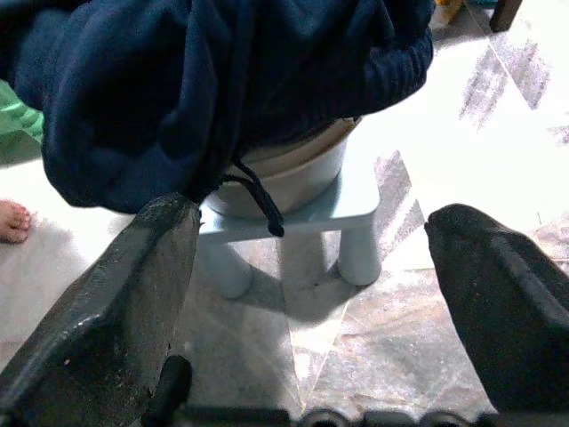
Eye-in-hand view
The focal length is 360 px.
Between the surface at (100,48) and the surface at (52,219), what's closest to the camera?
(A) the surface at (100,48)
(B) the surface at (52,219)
A
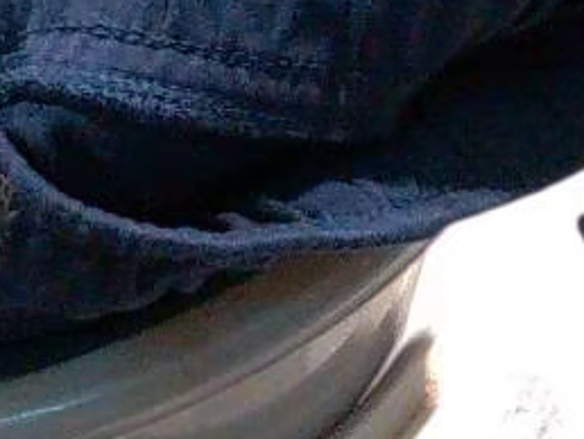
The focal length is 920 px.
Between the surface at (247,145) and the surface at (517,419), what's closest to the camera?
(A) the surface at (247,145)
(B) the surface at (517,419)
A
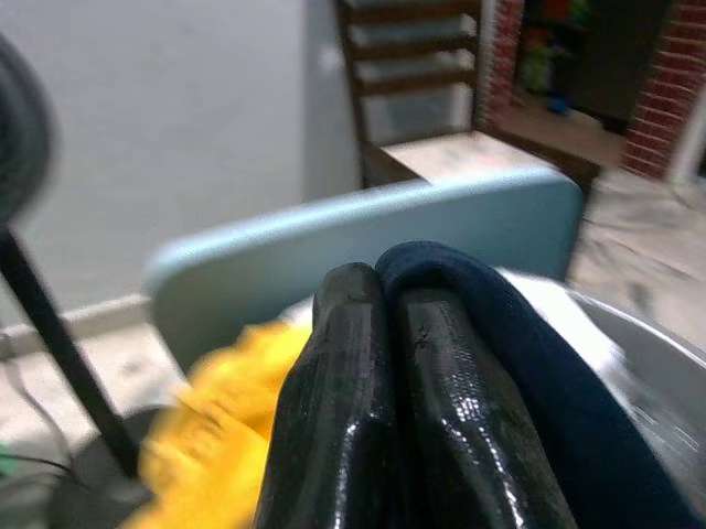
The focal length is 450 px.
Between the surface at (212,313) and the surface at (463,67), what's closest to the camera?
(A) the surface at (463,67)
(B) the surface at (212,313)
B
